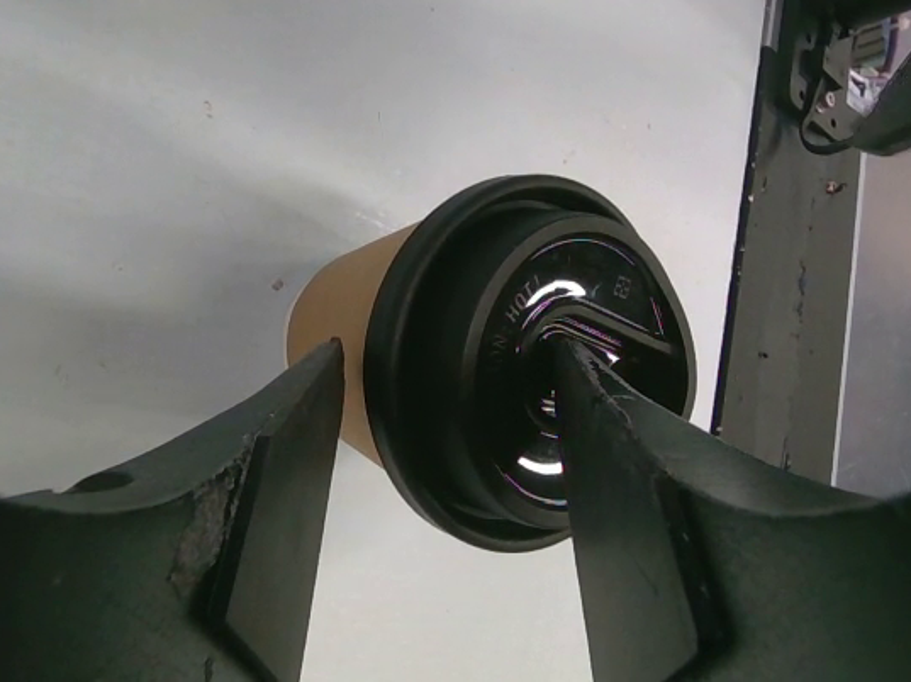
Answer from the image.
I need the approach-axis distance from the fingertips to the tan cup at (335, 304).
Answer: Roughly 29 millimeters ahead of the tips.
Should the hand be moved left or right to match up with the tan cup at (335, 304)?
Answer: Left, that's it.
